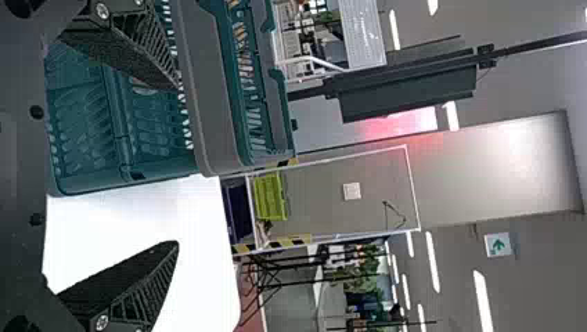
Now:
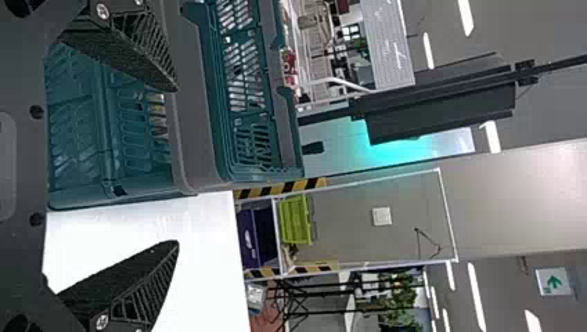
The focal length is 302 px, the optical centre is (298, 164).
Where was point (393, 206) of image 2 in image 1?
[363, 181]
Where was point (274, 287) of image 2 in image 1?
[248, 261]
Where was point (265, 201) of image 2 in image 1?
[239, 178]
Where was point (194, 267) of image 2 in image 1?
[189, 245]
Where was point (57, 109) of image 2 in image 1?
[62, 94]
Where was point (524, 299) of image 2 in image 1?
[473, 261]
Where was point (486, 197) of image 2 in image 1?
[446, 171]
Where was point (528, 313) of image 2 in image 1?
[475, 273]
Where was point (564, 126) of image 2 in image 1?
[514, 105]
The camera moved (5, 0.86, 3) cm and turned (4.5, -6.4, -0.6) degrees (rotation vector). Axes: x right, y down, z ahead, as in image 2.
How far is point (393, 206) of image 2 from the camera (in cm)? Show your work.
In image 1: (363, 181)
Lens distortion: small
With the camera's turn undone = (363, 181) rotated by (-4.5, 6.4, 0.6) degrees = (400, 207)
Shift in x = 400 − 393 = 7 px, too small to triangulate
Depth ≈ 218.1 cm
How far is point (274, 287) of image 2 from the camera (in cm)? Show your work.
In image 1: (248, 261)
Lens distortion: small
With the camera's turn undone = (248, 261) rotated by (-4.5, 6.4, 0.6) degrees = (280, 286)
Shift in x = 280 − 274 = 6 px, too small to triangulate
Depth ≈ 282.8 cm
